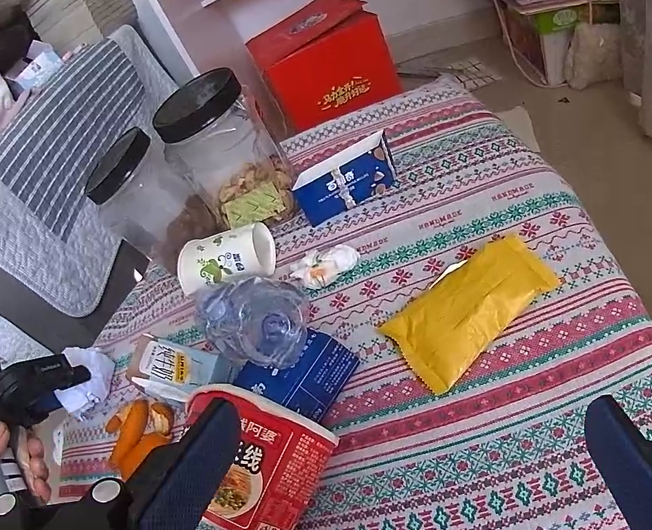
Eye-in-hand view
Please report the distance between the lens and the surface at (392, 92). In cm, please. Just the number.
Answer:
88.8
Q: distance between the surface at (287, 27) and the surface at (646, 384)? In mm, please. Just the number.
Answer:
1007
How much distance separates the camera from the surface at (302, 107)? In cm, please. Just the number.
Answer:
85.5
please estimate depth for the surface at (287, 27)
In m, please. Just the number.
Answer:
0.910
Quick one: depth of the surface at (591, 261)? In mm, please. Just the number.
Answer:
274
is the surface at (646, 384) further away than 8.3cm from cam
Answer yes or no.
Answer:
Yes
